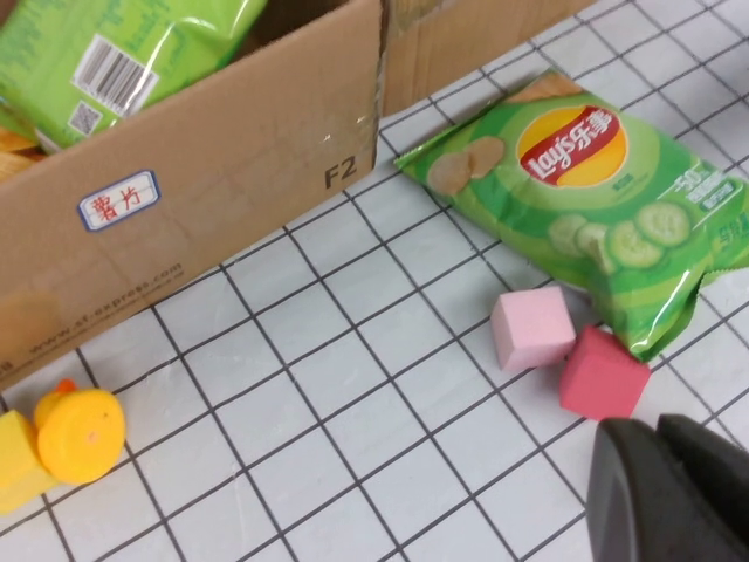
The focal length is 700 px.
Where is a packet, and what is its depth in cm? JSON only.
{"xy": [606, 204], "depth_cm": 40.5}
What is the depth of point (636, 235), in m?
0.393
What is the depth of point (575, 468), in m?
0.397
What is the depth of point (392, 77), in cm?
47.4
